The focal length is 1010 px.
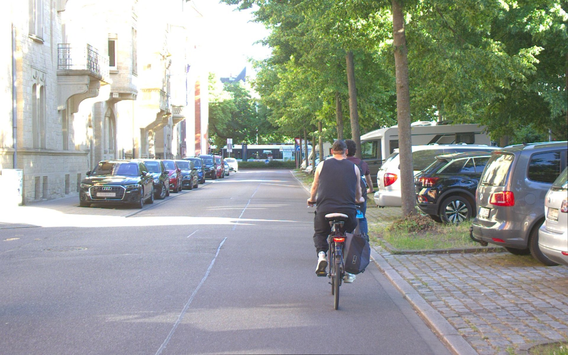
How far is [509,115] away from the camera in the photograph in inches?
1172

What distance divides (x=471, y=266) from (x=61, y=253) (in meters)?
6.54

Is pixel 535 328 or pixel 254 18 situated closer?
pixel 535 328

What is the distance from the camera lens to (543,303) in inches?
406

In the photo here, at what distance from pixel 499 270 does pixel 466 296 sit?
2.57 metres

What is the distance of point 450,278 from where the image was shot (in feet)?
41.1

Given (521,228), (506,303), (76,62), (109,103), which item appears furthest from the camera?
(109,103)

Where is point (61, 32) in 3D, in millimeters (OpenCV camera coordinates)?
(-7701, -4911, 35406)

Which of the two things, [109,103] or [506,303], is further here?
[109,103]

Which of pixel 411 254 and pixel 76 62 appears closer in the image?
pixel 411 254

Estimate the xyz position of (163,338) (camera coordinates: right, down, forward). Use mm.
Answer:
(-1007, 1391, 8626)

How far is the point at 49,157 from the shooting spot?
33230 millimetres

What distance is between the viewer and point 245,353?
8.03 meters

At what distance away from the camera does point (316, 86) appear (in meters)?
42.7

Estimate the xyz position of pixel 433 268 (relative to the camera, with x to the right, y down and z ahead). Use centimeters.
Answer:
(204, 126, 1361)

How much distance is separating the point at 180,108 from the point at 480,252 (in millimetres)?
49305

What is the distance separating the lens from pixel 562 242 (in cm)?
1118

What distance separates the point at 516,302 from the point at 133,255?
6580 mm

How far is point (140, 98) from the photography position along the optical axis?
5653cm

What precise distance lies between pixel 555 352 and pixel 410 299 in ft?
12.2

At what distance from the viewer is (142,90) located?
46.7 meters

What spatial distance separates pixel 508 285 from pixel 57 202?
21.4 meters

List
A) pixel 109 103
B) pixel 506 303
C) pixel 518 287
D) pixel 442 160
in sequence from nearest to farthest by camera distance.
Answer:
pixel 506 303 → pixel 518 287 → pixel 442 160 → pixel 109 103
